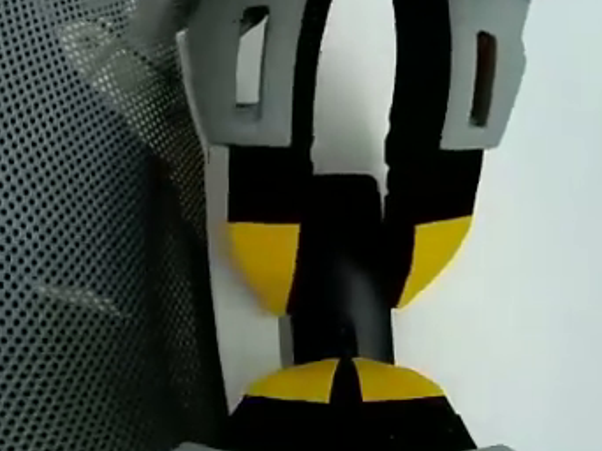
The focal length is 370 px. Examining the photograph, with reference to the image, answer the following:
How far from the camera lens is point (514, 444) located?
131 millimetres

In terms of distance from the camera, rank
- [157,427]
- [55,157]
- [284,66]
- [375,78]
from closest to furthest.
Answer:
[284,66], [55,157], [157,427], [375,78]

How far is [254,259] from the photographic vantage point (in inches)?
4.41

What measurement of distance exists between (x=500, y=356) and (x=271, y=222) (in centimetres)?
11.8

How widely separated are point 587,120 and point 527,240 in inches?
3.64

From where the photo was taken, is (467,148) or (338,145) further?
(338,145)

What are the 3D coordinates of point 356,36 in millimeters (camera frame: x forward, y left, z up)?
(175, -27, 99)

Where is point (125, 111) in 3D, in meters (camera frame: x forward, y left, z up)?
(0.146, 0.078, 0.048)

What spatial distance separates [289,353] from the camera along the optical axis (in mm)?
141

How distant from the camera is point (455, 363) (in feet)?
0.461

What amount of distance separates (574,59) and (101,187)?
0.898ft

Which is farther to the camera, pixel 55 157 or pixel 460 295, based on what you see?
pixel 460 295

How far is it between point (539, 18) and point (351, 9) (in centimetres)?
13.1

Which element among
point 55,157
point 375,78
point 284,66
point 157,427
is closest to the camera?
point 284,66

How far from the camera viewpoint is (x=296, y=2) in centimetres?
6.7

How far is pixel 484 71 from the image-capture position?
8.0 centimetres

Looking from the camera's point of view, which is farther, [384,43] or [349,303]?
[384,43]

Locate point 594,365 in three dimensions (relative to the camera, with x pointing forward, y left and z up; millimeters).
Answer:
(136, -145, -77)

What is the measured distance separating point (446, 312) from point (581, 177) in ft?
0.356

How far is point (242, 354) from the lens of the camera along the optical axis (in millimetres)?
144

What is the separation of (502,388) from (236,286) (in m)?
0.124

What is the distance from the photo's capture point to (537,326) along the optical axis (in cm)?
14.2

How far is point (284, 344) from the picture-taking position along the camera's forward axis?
0.471 feet
